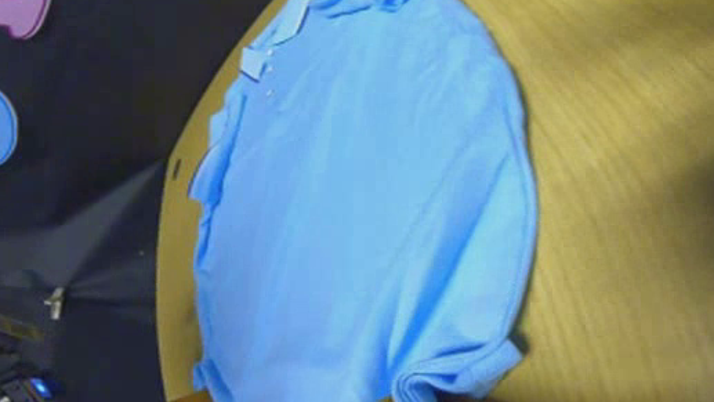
Prompt: Quick one: how much further out is the spot at column 421, row 116 than the spot at column 406, row 387?
Response: approximately 0.073 m

Prompt: Quick one: how much further out is the spot at column 84, row 213 than the spot at column 473, row 368?
Response: approximately 0.616 m

Prompt: Quick one: how much further out is the spot at column 163, row 155 than the spot at column 362, row 154?
Response: approximately 0.592 m

Prompt: what depth is the spot at column 609, row 185 at
Response: approximately 0.123 m

Prompt: Tell me how far it is between the spot at column 84, row 213 and the spot at column 421, row 116.
Response: approximately 0.835 m

